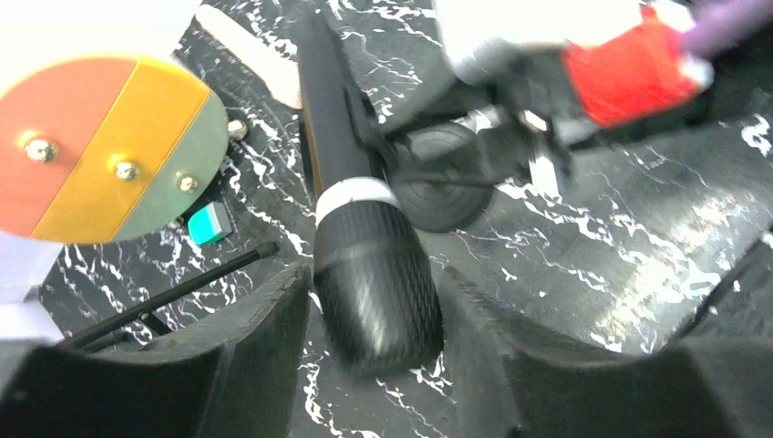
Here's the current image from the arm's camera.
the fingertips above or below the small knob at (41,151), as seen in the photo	below
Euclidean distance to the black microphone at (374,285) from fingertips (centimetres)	1.9
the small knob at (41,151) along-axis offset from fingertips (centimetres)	17.4
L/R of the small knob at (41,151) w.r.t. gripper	left
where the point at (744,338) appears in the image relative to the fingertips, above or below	below
